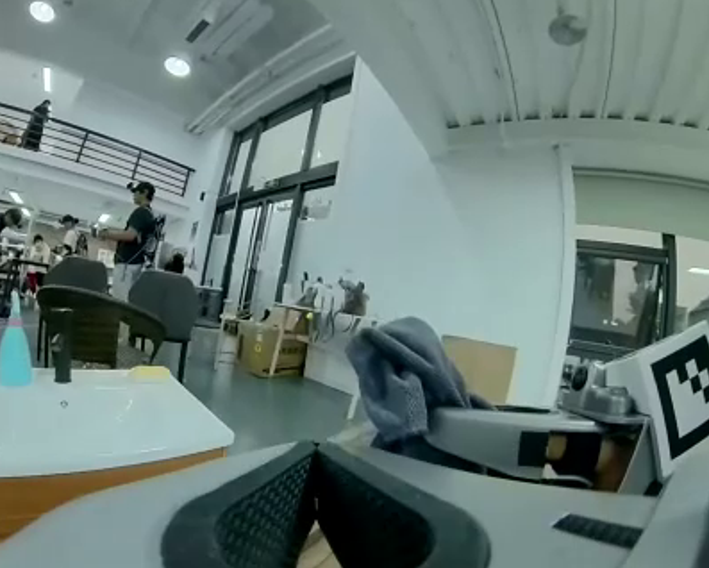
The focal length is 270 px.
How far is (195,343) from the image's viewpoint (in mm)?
2713

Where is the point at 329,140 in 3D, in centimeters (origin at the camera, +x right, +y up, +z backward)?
(-32.0, 213.9, -378.2)

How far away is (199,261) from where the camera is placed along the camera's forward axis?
4855mm

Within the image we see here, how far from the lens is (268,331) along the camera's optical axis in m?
2.395

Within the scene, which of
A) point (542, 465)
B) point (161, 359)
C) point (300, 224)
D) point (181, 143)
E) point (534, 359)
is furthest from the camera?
point (181, 143)

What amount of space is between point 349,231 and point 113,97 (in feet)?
18.938

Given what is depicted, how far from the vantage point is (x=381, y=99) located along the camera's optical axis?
304.0 cm

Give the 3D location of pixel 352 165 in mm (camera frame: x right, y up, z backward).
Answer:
(3, 1406, -3096)

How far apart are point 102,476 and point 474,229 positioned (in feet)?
8.458

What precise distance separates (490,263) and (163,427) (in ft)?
7.677

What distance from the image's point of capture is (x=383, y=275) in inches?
103.63

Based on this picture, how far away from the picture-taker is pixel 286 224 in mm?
3945

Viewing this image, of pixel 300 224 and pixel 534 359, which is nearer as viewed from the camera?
pixel 534 359

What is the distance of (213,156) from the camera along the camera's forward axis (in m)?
5.112

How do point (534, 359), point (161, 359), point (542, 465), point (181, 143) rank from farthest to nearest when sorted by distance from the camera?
point (181, 143) → point (161, 359) → point (534, 359) → point (542, 465)

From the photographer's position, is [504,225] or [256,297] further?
[256,297]

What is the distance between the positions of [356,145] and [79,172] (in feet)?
16.932

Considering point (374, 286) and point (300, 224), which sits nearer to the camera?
point (374, 286)

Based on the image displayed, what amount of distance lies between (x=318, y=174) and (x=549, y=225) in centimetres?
286.3

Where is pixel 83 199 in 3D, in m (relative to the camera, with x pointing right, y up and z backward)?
(-5.043, 1.797, -3.519)

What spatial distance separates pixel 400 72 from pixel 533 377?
236.9 cm

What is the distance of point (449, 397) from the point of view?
15.7 centimetres

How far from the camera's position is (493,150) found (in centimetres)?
226.1
